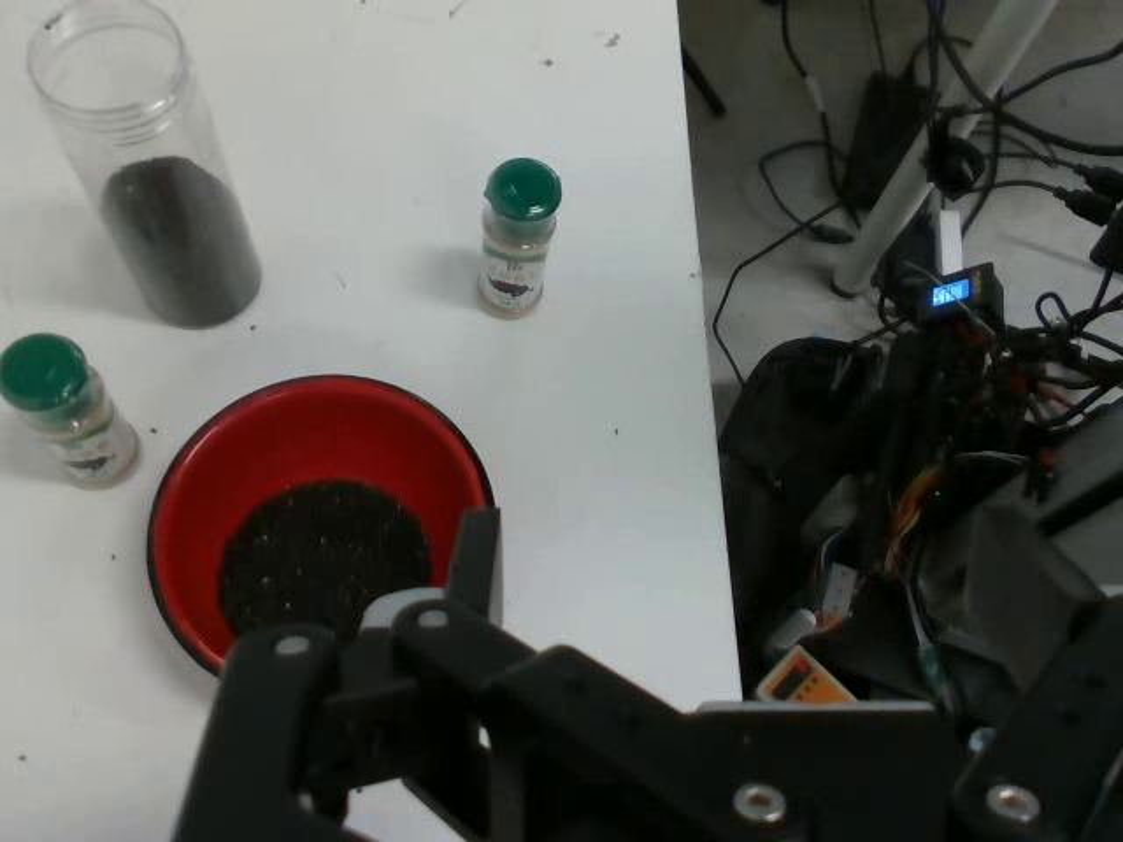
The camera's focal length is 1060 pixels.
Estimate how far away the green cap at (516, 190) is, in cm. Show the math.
Real span ≈ 3.7 cm
Edges: (485, 190), (560, 190)
Apparent span = 560 - 485 = 75 px
Depth = focal length · real span / apparent span = 1060 · 3.7 / 75 = 52.3 cm
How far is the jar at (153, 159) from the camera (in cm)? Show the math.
Real span ≈ 6.0 cm
Edges: (87, 191), (212, 132)
Apparent span = √((212 - 87)² + (191 - 132)²) = 138 px
Depth = focal length · real span / apparent span = 1060 · 6.0 / 138 = 46.1 cm
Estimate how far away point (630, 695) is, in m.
0.114
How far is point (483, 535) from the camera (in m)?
0.174
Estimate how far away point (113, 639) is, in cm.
51.6
